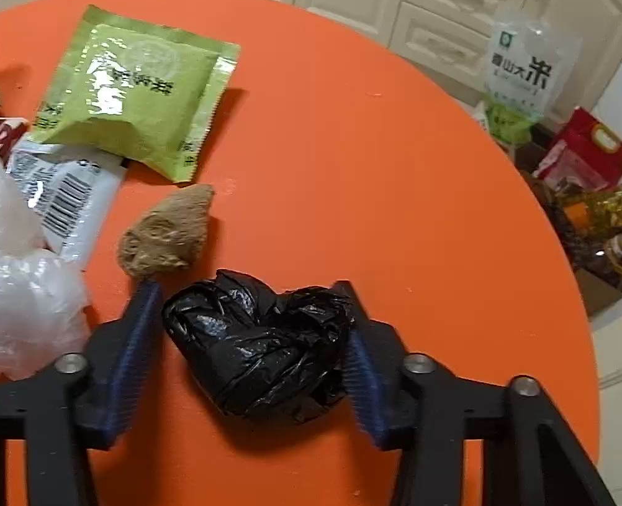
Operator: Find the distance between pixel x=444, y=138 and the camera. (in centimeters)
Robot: Somewhere near 17.8 cm.
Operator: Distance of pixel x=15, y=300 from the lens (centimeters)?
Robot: 7.6 cm, roughly.
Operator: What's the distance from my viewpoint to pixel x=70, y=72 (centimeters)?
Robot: I'd say 12.0 cm.
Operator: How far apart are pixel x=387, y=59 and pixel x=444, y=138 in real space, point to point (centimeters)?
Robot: They're about 6.5 cm apart.
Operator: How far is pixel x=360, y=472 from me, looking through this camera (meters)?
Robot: 0.104 m, roughly.
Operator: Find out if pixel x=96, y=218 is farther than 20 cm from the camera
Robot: No.
